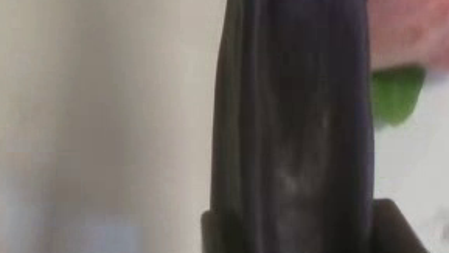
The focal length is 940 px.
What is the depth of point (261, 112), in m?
0.172
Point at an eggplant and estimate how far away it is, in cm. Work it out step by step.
Pixel: (291, 106)
Edges: (218, 74), (369, 67)
Size in pixels = sqrt((369 - 218)^2 + (74 - 67)^2) = 151 px
Physical size ≈ 2.8 cm
Distance = focal length * physical size / size in pixels = 940 * 2.8 / 151 = 17.4 cm
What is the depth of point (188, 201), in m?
0.290
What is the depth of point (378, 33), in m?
0.282
